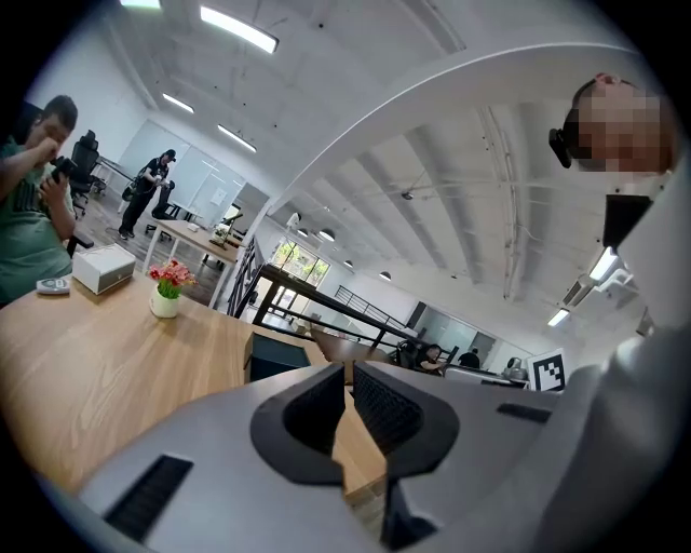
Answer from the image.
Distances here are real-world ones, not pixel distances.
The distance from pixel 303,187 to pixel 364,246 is 5.02 metres.
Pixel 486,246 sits 3.06 metres from the camera.
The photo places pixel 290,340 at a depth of 0.88 metres.
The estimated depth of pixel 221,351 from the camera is 0.47 metres.
